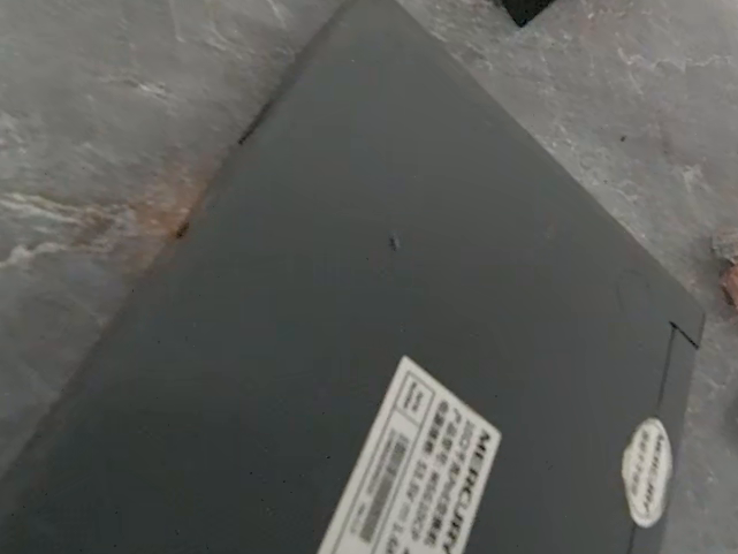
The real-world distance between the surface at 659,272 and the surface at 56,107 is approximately 11.9 cm.
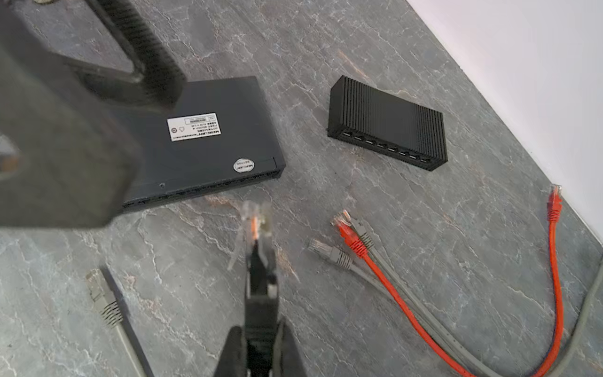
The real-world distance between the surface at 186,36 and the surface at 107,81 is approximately 28.7 cm.
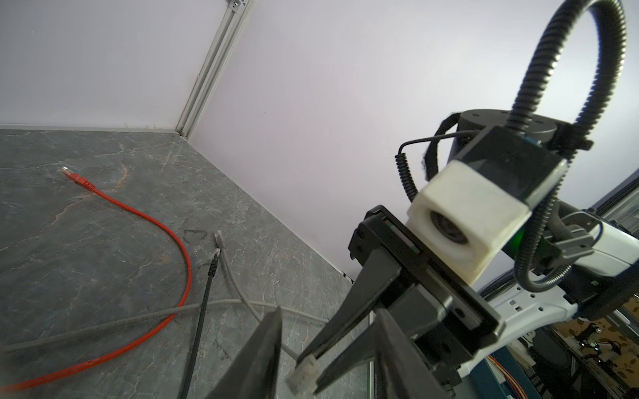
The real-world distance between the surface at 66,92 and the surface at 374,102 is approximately 63.3 cm.
